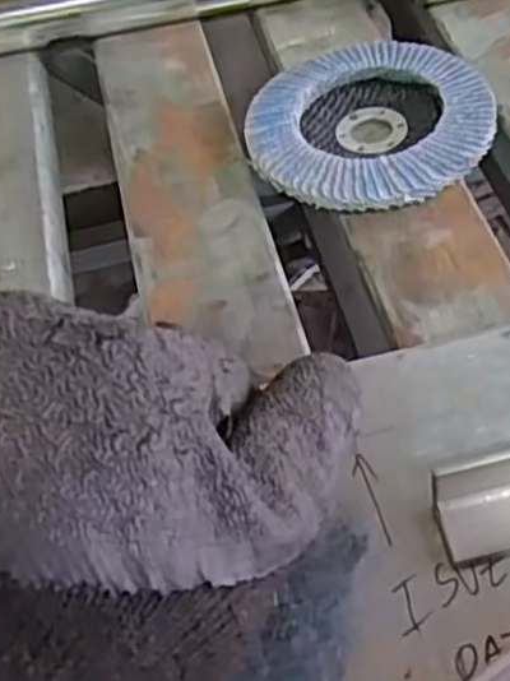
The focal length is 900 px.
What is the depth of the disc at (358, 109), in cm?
35.0
